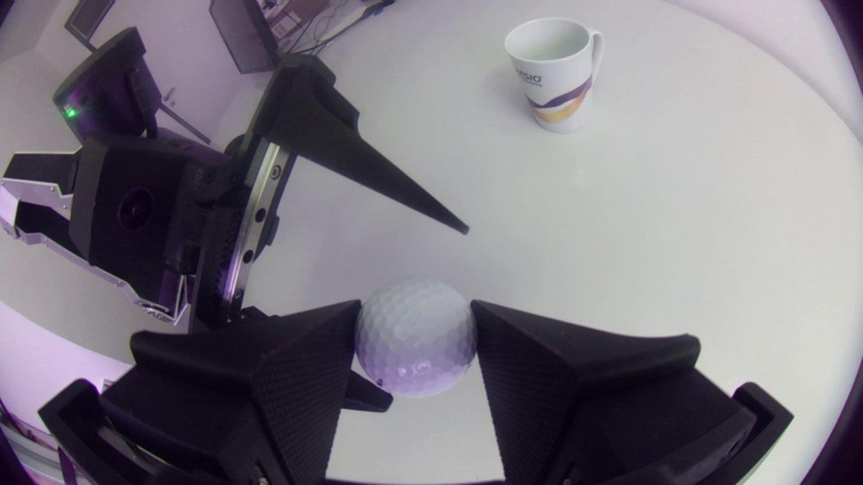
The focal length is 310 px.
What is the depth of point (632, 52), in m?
0.284
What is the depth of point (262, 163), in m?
0.116
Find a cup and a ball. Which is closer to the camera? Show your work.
Cup: at (557, 74), depth ≈ 21.6 cm
Ball: at (414, 335), depth ≈ 10.3 cm
Compare the depths: 10.3 < 21.6
Answer: ball
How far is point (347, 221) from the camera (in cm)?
38.0
